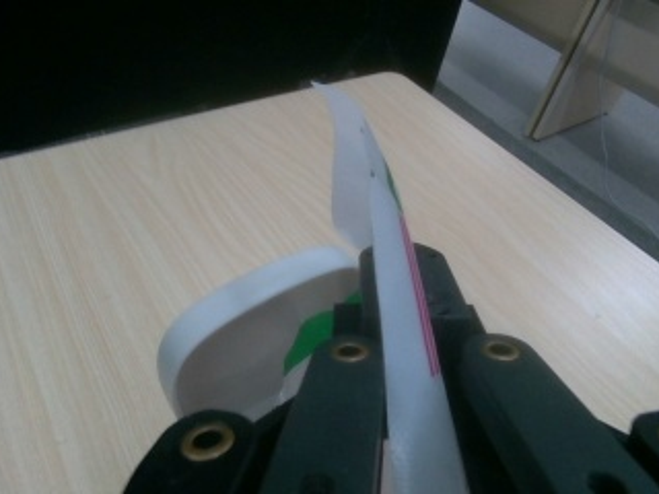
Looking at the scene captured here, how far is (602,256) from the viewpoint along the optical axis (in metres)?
0.41

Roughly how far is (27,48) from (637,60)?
62.33 inches

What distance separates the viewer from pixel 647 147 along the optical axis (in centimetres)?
184.3

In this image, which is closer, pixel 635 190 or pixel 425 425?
pixel 425 425

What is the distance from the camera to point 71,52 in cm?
63.7

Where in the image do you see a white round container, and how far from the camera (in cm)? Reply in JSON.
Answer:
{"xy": [229, 330], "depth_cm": 12.4}

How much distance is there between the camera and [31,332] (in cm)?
30.8

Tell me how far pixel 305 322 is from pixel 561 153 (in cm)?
189.5

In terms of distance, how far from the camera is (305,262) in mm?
135

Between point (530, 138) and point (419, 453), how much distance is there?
1.92 metres

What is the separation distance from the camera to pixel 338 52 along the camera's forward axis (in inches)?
38.47

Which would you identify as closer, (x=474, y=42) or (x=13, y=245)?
(x=13, y=245)

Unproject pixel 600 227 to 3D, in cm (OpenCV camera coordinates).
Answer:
(27.6, -2.0, 43.9)

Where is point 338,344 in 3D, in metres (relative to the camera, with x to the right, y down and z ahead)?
(0.002, 0.016, 0.073)

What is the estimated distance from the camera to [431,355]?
0.247 ft

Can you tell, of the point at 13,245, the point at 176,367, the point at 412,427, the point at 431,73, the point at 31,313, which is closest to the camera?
the point at 412,427

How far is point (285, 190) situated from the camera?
0.42 m

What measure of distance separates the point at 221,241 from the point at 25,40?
45.7cm

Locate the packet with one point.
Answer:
[384, 206]
